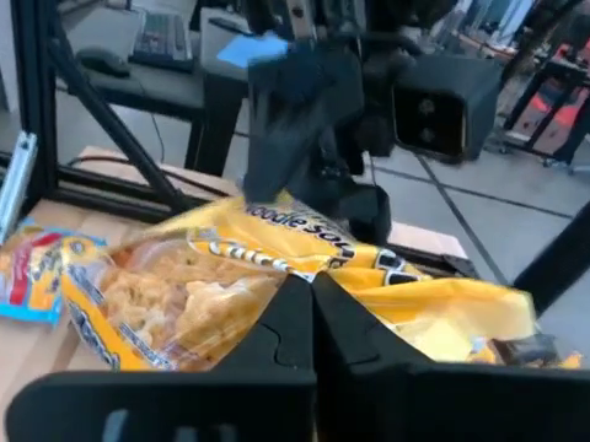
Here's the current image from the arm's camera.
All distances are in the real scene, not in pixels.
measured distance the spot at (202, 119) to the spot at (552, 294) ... 130.1 cm
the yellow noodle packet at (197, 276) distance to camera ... 12.3 cm
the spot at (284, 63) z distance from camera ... 21.2 cm
